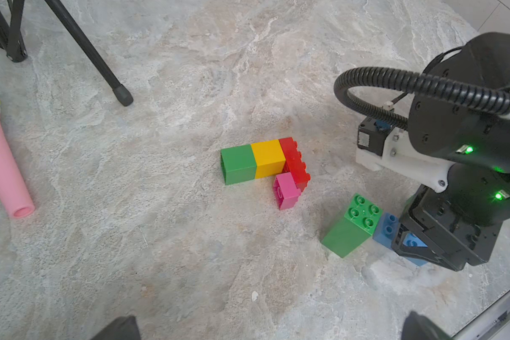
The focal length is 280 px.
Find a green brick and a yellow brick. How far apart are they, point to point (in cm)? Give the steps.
Green brick: pixel (239, 165), depth ≈ 33.6 cm
Yellow brick: pixel (267, 151), depth ≈ 35.1 cm
Difference in the image plane ≈ 3.7 cm
Depth difference = 35.1 - 33.6 = 1.5 cm
Straight-line distance = √(difference in the image plane² + depth difference²) = √(3.7² + 1.5²) = 4.0 cm
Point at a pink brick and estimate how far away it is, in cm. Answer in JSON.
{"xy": [287, 192], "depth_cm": 32.9}
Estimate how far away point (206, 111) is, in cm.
40.4
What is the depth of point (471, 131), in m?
0.150
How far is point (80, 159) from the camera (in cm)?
34.1
